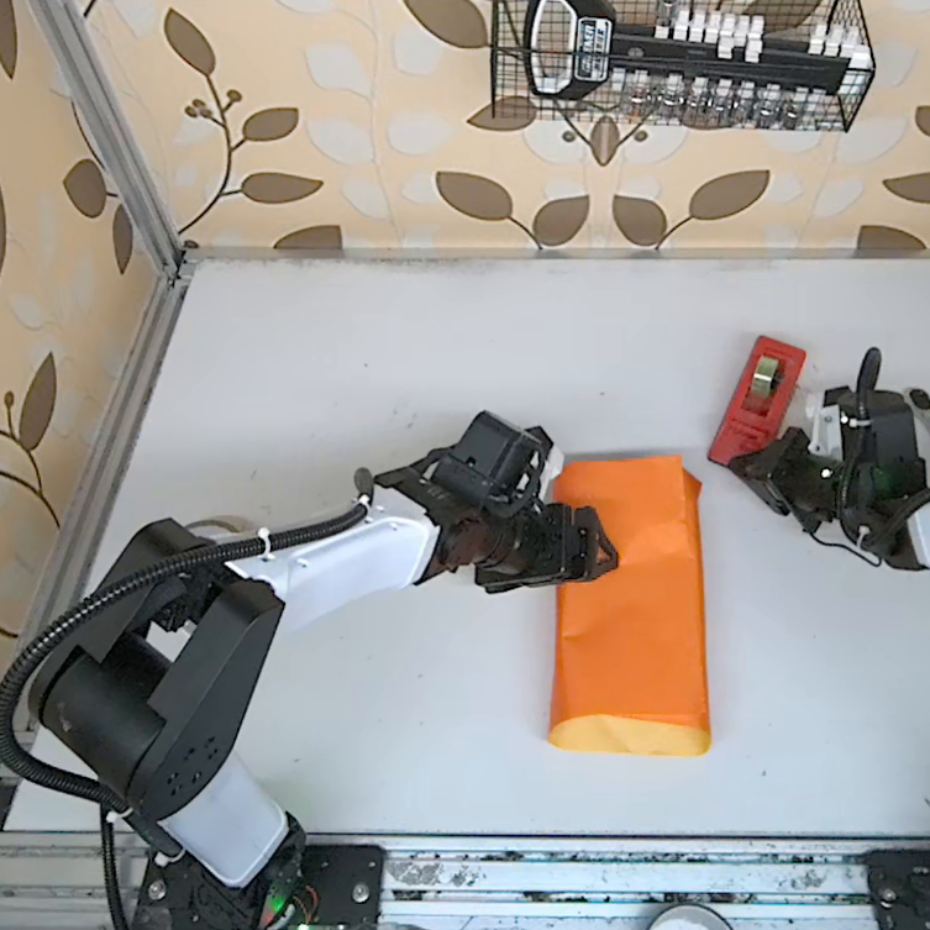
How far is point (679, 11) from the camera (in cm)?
82.4
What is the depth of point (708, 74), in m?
0.873
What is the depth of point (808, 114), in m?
0.896
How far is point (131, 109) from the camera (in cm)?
109.5
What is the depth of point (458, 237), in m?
1.238
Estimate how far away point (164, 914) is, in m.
0.739
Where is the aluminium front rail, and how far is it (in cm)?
(527, 929), 74.2 cm
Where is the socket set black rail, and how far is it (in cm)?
(574, 47), 85.8 cm
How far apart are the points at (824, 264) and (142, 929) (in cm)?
103.1
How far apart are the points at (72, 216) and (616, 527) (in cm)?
72.1
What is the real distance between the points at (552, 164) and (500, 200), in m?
0.093
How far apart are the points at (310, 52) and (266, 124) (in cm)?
12.3
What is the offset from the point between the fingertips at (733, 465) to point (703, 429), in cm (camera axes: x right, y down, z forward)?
-2.1, -3.3, 6.4
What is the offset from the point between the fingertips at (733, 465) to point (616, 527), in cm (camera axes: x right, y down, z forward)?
-13.3, 5.0, -9.1
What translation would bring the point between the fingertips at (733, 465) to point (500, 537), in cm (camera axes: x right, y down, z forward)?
-24.1, 3.2, -22.4
